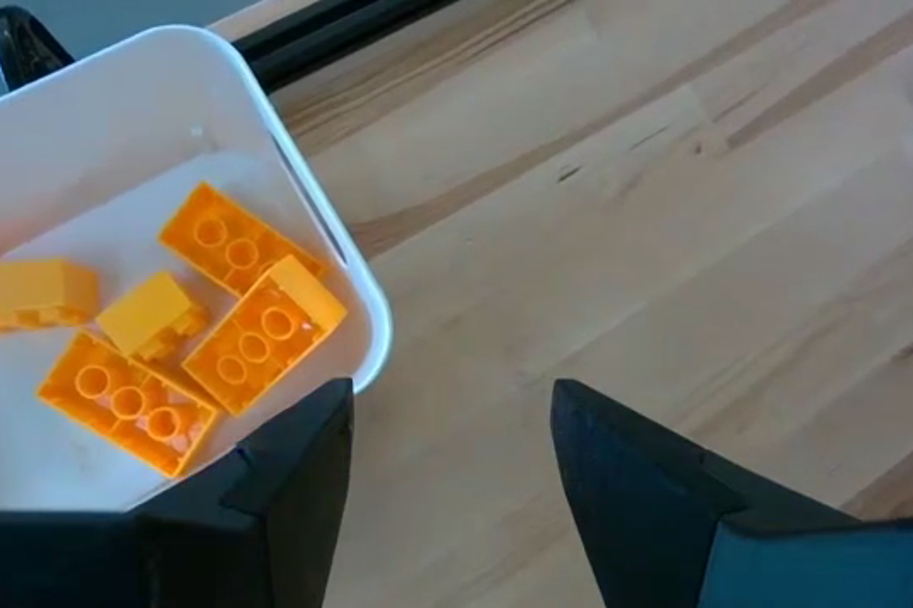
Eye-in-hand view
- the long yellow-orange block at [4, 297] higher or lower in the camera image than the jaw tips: higher
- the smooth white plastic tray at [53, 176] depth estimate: 220 mm
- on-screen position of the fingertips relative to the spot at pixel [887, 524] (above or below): above
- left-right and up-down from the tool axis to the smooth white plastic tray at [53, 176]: 154 mm left; 32 mm up
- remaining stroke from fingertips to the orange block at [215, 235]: 131 mm
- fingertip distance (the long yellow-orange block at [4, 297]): 197 mm
